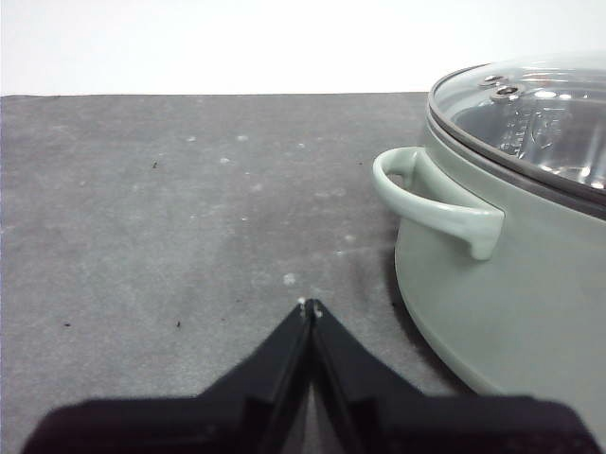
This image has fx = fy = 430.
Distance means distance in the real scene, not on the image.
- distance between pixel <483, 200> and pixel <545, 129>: 17 centimeters.
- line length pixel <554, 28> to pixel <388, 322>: 69 centimeters.
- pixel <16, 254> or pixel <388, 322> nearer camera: Pixel <388, 322>.
